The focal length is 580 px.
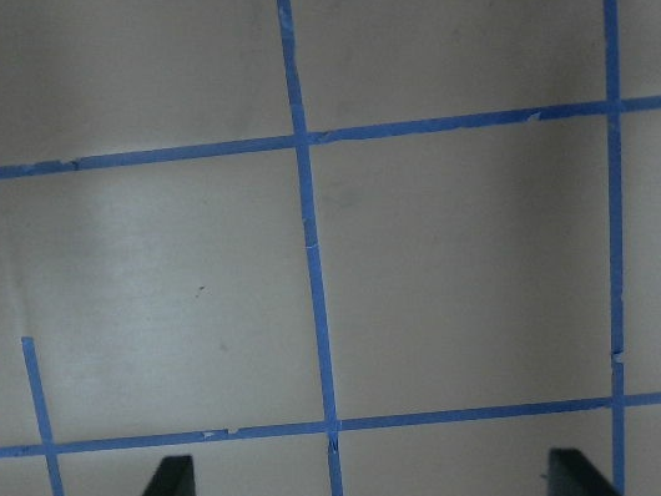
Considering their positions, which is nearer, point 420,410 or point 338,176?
point 338,176

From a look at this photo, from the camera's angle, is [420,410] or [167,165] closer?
[167,165]

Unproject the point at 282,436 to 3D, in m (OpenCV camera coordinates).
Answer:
(-0.041, 0.162, 0.495)

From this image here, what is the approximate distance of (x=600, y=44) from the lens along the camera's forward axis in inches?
16.98

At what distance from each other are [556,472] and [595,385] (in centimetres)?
38.9

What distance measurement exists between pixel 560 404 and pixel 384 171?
0.811ft

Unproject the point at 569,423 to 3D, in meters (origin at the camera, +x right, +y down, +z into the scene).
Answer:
(0.203, 0.149, 0.491)

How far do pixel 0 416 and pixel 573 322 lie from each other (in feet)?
1.613

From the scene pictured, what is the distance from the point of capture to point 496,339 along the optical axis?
0.478m

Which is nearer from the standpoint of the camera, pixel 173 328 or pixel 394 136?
pixel 394 136

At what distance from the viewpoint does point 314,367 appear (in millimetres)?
483

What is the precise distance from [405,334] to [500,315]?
0.078 meters

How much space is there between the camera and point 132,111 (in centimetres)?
44.6

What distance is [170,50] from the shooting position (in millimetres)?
437

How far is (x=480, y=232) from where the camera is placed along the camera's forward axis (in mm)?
460

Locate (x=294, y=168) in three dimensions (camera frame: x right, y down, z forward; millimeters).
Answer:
(-28, -62, 452)

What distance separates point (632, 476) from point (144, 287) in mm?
448

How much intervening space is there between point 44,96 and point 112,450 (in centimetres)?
29.9

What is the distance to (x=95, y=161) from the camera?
45.4cm

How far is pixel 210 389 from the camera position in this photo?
1.599ft

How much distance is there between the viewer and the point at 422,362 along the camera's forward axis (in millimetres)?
482
